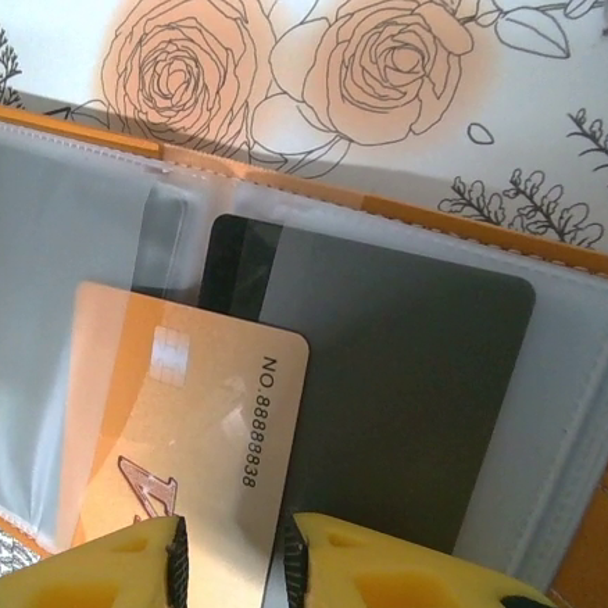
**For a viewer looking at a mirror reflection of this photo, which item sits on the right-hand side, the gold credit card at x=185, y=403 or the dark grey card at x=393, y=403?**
the gold credit card

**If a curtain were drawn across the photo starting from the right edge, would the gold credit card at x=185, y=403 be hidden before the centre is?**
no

